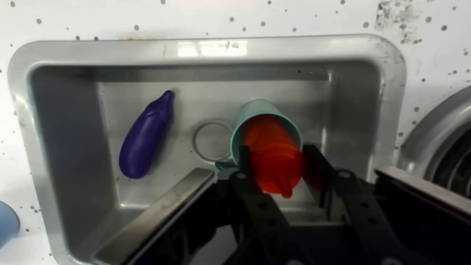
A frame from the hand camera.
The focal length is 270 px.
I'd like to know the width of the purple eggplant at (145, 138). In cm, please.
around 3.1 cm
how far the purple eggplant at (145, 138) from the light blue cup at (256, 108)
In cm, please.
around 10.5 cm
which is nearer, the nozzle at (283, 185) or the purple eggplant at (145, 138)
the nozzle
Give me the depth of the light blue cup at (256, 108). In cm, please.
around 21.2 cm
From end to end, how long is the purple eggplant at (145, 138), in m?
around 0.088 m
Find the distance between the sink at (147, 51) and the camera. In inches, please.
around 6.6 in
